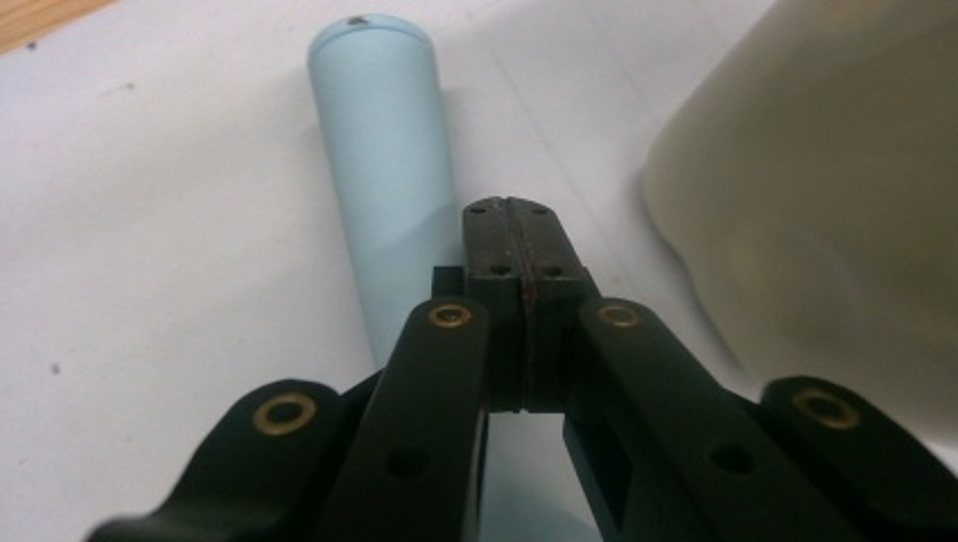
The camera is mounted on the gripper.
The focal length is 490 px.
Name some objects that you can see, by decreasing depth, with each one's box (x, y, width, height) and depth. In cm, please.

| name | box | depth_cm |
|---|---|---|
| light blue cylinder | [307, 16, 154, 352] | 11.0 |
| white plastic container | [646, 0, 312, 445] | 7.3 |

